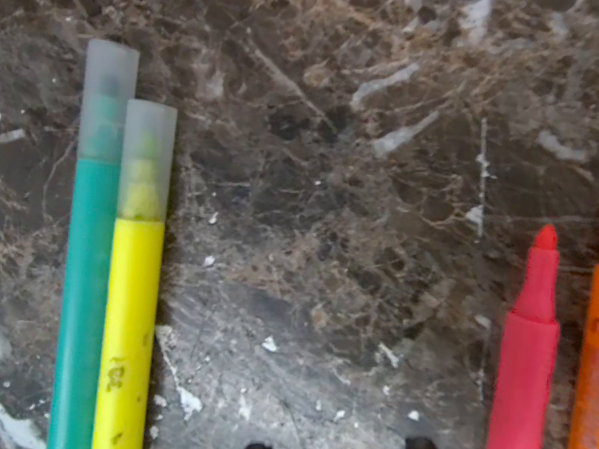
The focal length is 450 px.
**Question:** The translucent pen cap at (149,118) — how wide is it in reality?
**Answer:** 0.6 in

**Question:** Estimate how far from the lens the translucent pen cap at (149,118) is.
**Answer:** 5.6 in

